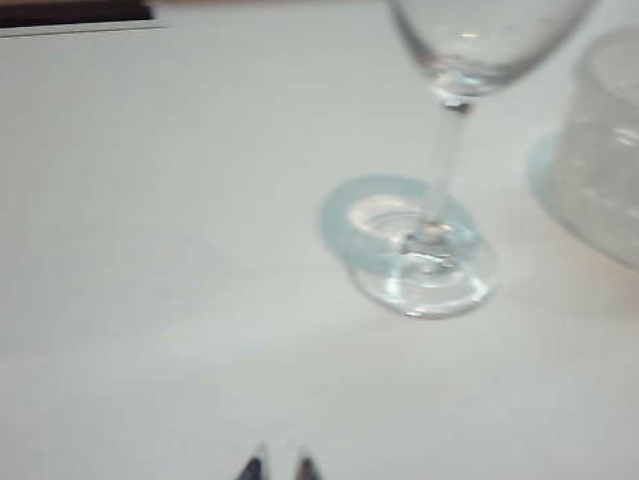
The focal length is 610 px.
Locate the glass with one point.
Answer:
(464,88)

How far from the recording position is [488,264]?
0.951 ft

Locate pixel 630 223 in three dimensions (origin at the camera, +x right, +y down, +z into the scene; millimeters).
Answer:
(149, -8, 289)

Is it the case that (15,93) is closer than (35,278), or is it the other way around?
(35,278)

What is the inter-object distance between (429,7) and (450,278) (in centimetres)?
12.7

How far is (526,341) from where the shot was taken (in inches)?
10.21

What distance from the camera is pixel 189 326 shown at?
0.850ft

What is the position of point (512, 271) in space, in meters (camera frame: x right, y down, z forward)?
(0.093, 0.015, 0.292)

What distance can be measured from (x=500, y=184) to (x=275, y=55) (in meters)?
0.211

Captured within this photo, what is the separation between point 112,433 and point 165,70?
0.290m

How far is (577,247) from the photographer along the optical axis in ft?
1.010

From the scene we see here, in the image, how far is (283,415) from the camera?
22.8 centimetres

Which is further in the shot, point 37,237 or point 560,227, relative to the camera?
point 560,227

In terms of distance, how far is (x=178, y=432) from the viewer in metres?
0.222

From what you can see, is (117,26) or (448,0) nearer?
(448,0)

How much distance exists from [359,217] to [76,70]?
0.245 meters

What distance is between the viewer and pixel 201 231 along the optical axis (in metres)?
0.307

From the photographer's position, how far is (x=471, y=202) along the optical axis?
33.4 centimetres
